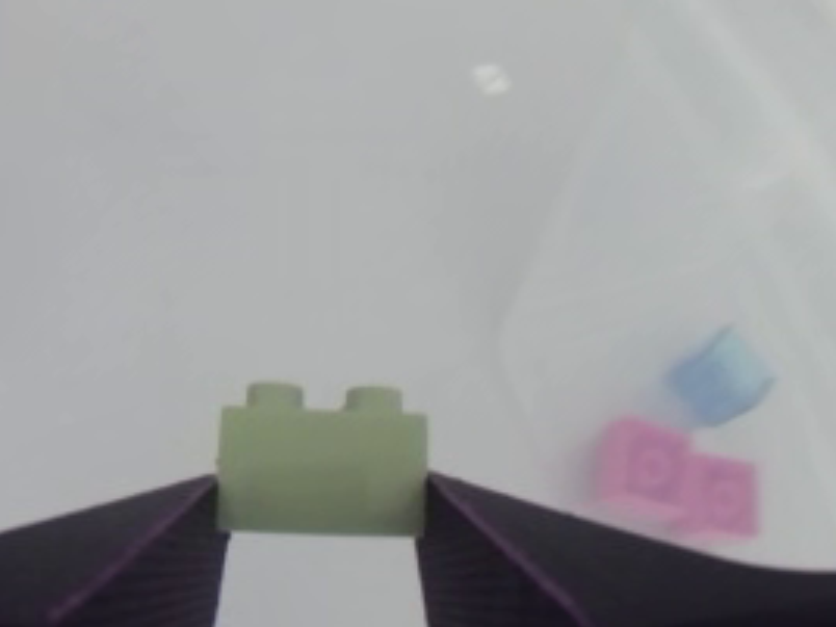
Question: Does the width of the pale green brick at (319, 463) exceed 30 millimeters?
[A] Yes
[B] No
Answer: B

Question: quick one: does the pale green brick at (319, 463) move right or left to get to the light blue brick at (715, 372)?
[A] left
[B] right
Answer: B

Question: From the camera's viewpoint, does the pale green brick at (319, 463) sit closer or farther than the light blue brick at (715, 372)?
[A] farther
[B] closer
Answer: B

